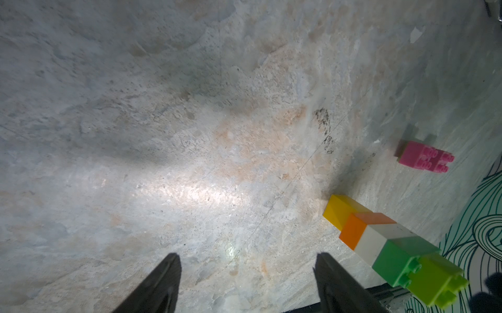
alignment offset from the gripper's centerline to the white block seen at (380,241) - right by 0.124 meters and down by 0.049 meters
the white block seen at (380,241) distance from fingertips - 0.143 meters
